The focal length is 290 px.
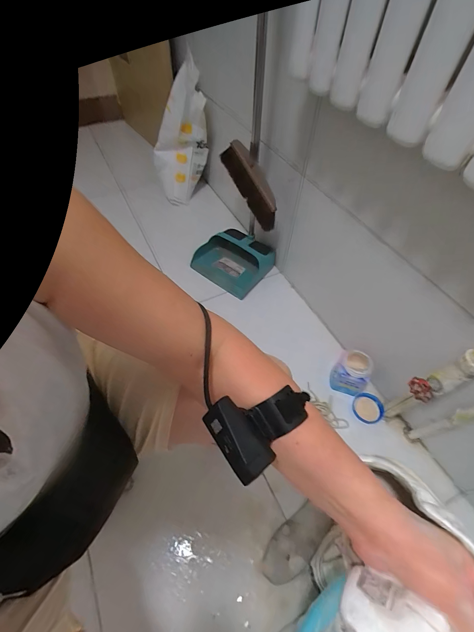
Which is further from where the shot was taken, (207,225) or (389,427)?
(207,225)

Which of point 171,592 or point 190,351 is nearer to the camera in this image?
point 190,351

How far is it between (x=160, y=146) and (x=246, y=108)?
48.1 centimetres

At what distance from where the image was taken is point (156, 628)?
550mm

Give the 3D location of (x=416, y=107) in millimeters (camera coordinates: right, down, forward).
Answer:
(296, -343, 482)

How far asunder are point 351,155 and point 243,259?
0.545m

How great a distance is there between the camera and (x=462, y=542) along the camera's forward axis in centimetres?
23.1

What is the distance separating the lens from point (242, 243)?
0.989 metres

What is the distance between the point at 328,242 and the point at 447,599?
712 mm

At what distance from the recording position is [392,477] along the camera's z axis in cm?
30.4

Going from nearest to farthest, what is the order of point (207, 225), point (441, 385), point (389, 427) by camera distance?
point (441, 385), point (389, 427), point (207, 225)

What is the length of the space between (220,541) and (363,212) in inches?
30.10

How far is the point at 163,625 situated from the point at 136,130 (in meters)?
1.684

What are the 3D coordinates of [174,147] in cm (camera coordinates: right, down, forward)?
(-22.4, -60.4, 105.1)

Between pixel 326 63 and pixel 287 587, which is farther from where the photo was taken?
pixel 287 587

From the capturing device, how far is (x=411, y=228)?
567 mm

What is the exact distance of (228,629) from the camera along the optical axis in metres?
0.558

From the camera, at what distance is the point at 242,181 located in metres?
0.830

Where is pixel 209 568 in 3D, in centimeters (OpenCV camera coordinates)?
(-5.8, 52.4, 60.8)

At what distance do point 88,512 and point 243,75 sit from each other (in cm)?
86.0

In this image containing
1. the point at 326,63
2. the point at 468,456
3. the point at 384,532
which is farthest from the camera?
the point at 468,456

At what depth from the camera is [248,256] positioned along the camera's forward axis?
3.386 feet

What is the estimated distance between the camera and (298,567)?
23.39 inches
